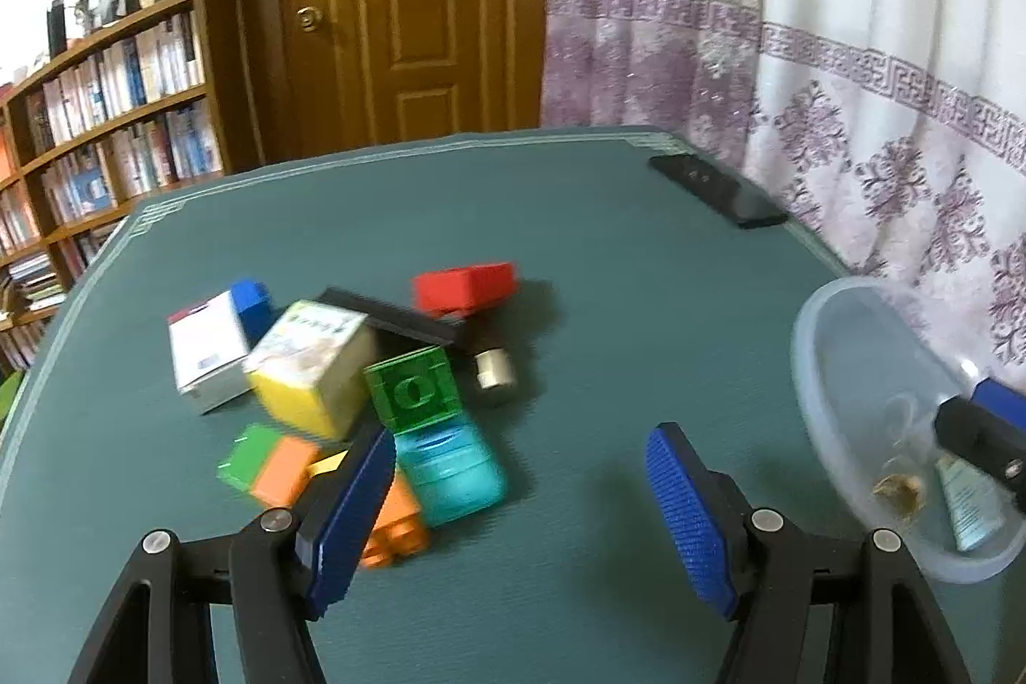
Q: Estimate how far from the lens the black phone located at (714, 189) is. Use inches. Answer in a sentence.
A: From the lens, the black phone located at (714, 189) is about 16.8 in away.
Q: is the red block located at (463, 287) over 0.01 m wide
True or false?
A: True
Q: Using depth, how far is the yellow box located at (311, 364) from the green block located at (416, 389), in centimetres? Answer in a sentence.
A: The straight-line distance between the yellow box located at (311, 364) and the green block located at (416, 389) is 5.1 cm.
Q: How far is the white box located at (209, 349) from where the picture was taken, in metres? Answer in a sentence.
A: Along the camera's viewing axis, the white box located at (209, 349) is 0.214 m out.
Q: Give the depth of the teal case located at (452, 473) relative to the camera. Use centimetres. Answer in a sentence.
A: Seen from the camera, the teal case located at (452, 473) lies at a depth of 18.1 cm.
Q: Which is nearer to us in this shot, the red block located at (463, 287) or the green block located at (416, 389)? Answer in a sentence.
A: In the depth comparison of the red block located at (463, 287) and the green block located at (416, 389), the closer one is the green block.
